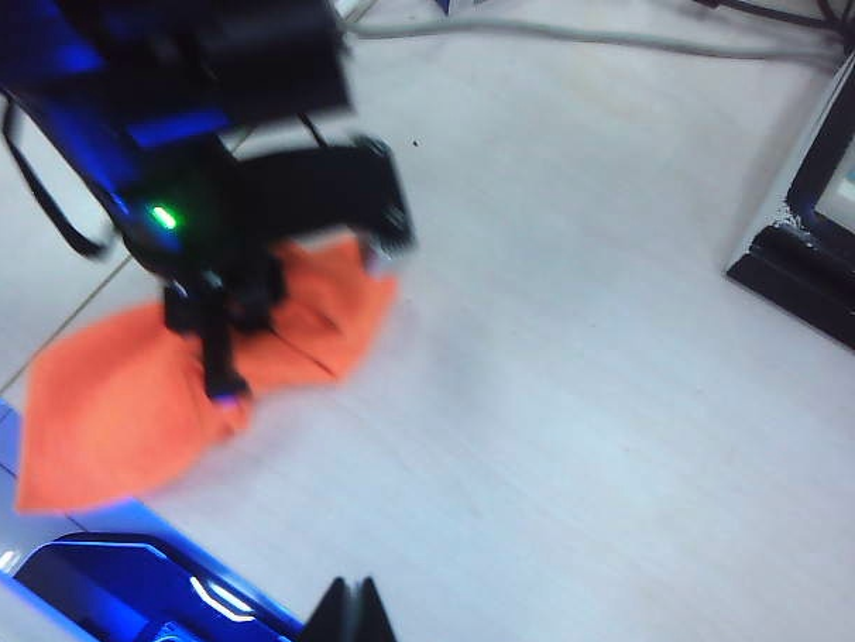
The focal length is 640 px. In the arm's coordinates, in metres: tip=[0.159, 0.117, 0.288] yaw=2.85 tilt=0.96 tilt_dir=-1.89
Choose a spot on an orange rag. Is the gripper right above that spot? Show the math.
Orange rag: pixel (119, 415)
Spot straight below the gripper: (372, 609)
Error right in the image ≈ -0.139 m
Error up in the image ≈ 0.091 m
Image right, in the arm's axes = (cos(yaw), sin(yaw)) = (cos(2.85), sin(2.85)) = (-0.958, 0.287)
Image up, in the arm's axes = (-sin(yaw), cos(yaw)) = (-0.287, -0.958)
Move = error right · image right + error up · image up = -0.139 · (-0.958, 0.287) + 0.091 · (-0.287, -0.958) = (0.107, -0.127) m
Target = tip + move = (0.159, 0.117) + (0.107, -0.127) = (0.266, -0.010) m
Length of the move = √(0.107² + (-0.127)²) = 0.166 m
Lined up (within 0.02 m)? 0.166 ≥ 0.02, so no
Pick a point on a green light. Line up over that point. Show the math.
Green light: pixel (167, 219)
Spot straight below the gripper: (372, 609)
Error right in the image ≈ -0.086 m
Error up in the image ≈ 0.136 m
Image right, in the arm's axes = (cos(yaw), sin(yaw)) = (cos(2.85), sin(2.85)) = (-0.958, 0.287)
Image up, in the arm's axes = (-sin(yaw), cos(yaw)) = (-0.287, -0.958)
Move = error right · image right + error up · image up = -0.086 · (-0.958, 0.287) + 0.136 · (-0.287, -0.958) = (0.043, -0.155) m
Target = tip + move = (0.159, 0.117) + (0.043, -0.155) = (0.202, -0.038) m
Length of the move = √(0.043² + (-0.155)²) = 0.161 m
Lined up before moving (within 0.02 m)? 0.161 ≥ 0.02, so no
